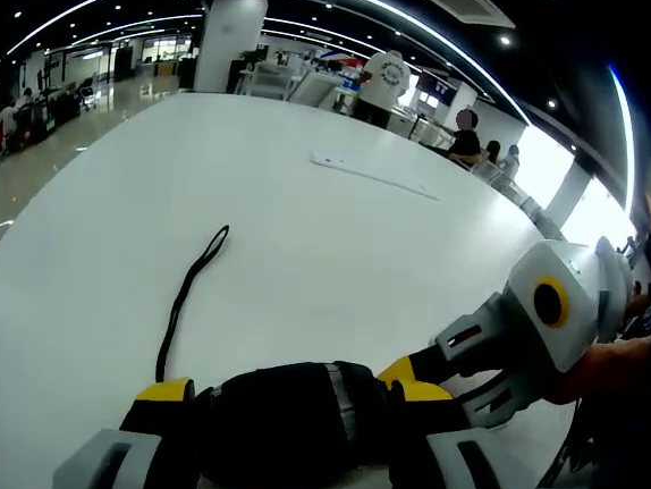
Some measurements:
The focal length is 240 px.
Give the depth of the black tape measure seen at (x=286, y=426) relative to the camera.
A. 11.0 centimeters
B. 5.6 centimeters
B
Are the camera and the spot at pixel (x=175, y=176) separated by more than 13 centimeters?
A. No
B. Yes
B
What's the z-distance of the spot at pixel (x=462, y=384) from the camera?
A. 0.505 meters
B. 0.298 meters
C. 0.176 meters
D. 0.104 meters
C
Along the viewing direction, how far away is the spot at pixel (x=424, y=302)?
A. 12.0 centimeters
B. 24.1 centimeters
B
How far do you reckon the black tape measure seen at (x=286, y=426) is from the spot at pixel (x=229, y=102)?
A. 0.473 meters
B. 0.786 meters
B
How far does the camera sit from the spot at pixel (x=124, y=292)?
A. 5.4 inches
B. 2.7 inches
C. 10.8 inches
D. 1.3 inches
A
